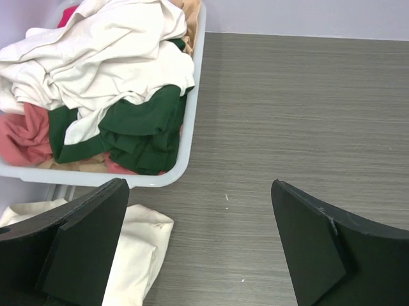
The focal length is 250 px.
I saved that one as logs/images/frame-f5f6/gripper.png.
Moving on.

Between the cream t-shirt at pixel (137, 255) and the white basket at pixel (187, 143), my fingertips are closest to the white basket.
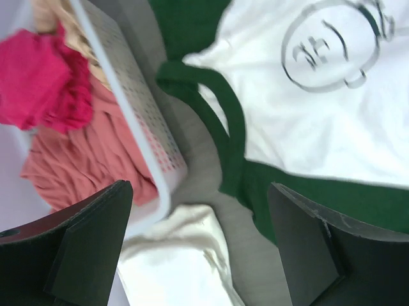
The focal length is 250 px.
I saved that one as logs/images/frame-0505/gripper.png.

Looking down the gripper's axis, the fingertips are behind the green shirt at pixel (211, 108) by 186 mm.
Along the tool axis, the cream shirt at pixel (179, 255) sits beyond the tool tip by 39 mm.
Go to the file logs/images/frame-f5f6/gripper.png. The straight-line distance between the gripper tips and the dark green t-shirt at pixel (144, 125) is 180 mm.
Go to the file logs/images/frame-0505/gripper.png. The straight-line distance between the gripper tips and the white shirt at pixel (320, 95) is 191 mm.
